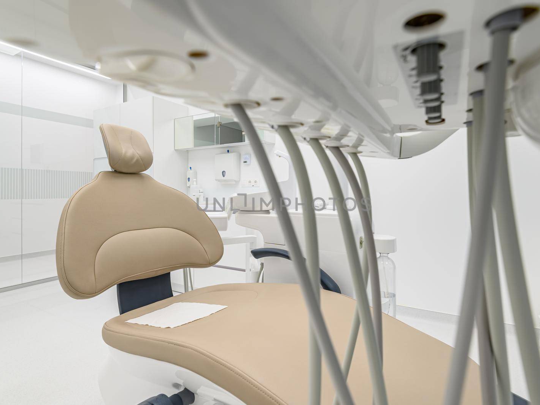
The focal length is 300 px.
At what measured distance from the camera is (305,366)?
27.2 inches

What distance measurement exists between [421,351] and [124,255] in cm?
97

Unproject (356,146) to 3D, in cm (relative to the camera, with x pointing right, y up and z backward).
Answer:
(12, 8, -41)

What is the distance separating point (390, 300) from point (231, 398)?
1456 millimetres

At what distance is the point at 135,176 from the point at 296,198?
1120mm

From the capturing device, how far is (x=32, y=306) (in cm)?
272

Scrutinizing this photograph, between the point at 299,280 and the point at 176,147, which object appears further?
the point at 176,147

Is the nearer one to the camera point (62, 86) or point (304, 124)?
point (304, 124)

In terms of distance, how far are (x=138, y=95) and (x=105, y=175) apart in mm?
3646

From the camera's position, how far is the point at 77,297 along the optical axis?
95cm

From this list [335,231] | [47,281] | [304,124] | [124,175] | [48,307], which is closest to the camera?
[304,124]

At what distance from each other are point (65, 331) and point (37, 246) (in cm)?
170

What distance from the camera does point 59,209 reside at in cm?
363

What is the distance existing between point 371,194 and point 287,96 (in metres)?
2.29

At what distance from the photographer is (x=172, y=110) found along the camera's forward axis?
3611mm

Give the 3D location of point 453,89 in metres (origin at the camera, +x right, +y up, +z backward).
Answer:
(0.15, 0.09, -0.24)

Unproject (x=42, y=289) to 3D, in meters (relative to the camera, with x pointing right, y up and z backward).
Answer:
(-2.36, -0.91, -3.20)

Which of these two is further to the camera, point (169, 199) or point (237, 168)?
point (237, 168)

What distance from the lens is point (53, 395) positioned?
1466 millimetres

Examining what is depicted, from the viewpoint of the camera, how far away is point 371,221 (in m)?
0.53

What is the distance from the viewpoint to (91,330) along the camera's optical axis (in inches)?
86.2

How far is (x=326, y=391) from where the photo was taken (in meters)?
0.59

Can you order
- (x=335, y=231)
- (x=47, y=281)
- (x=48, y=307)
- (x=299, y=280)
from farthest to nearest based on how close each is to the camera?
(x=47, y=281) → (x=48, y=307) → (x=335, y=231) → (x=299, y=280)
